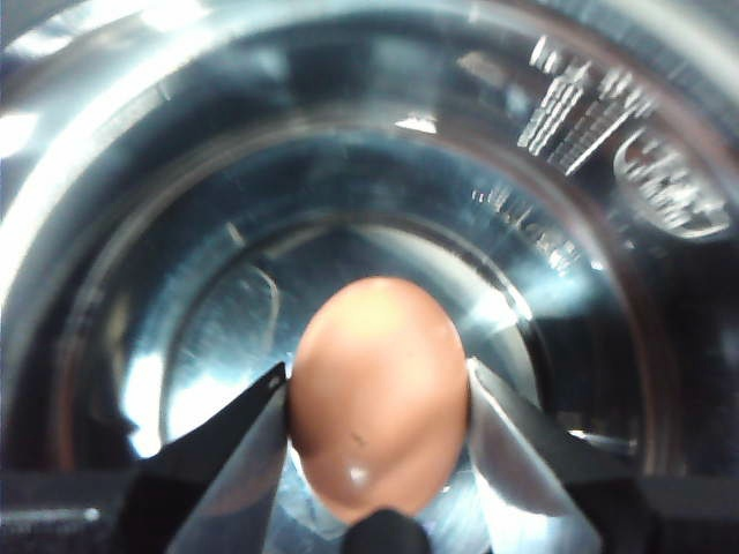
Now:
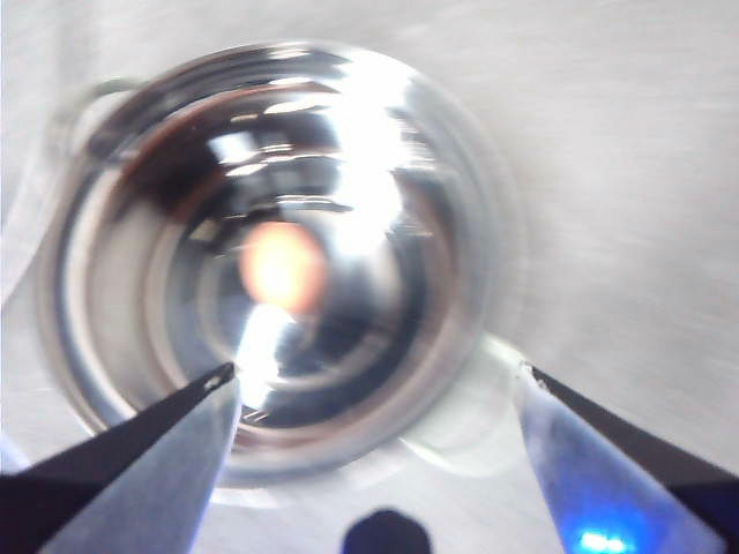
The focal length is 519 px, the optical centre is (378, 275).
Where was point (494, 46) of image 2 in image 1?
out of view
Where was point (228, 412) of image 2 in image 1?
on the gripper
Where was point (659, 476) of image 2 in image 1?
on the gripper
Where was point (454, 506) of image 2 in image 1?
out of view
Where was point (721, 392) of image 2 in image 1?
out of view
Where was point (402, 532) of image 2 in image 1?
out of view
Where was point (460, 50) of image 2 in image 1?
out of view
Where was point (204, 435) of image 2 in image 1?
on the gripper
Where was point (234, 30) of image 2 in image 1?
out of view
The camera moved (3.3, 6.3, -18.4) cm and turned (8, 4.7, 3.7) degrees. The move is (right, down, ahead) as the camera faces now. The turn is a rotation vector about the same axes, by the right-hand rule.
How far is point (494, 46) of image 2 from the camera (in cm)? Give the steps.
Match in image 1: out of view, so can't triangulate
Estimated depth: about 44.0 cm
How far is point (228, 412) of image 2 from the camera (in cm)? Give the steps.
Match in image 1: it moves with the camera, so can't triangulate
Estimated depth: about 10.8 cm
